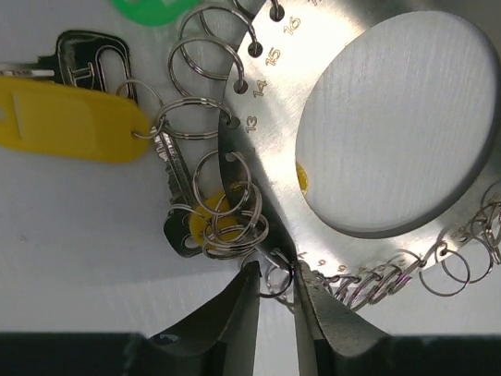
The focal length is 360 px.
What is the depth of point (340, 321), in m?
0.086
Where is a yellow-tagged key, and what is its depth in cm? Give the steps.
Position in the image: (30, 115)
Endpoints: (59, 155), (68, 87)
Apparent size = √((68 - 59)² + (155 - 87)²) = 69 px
Physical size ≈ 2.0 cm
Distance from the camera = focal length · physical size / apparent size = 360 · 2.0 / 69 = 10.4 cm
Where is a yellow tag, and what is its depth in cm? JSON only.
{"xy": [198, 225], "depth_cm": 13.0}
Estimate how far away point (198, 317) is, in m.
0.089
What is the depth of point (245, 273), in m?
0.126
